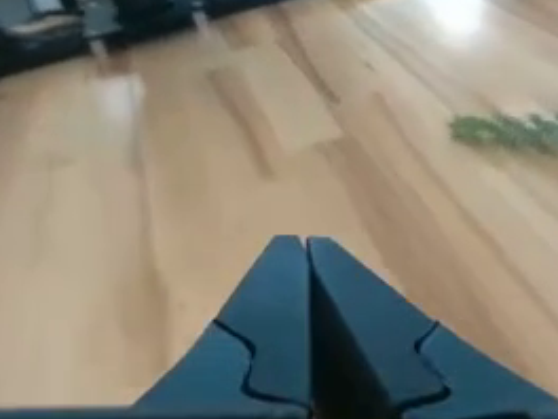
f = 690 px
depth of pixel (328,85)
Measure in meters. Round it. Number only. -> 0.52
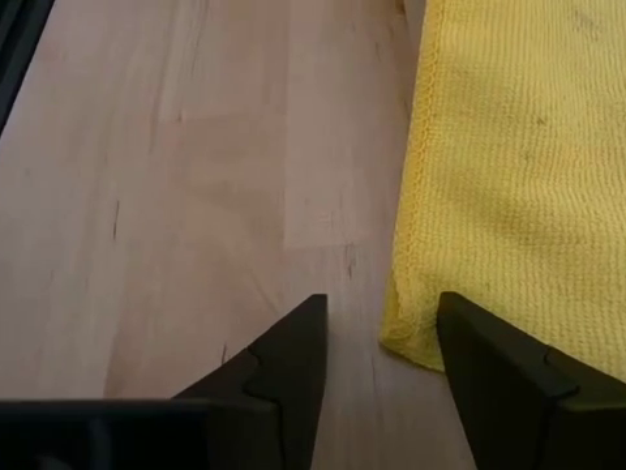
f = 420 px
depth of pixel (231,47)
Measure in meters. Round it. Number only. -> 0.15
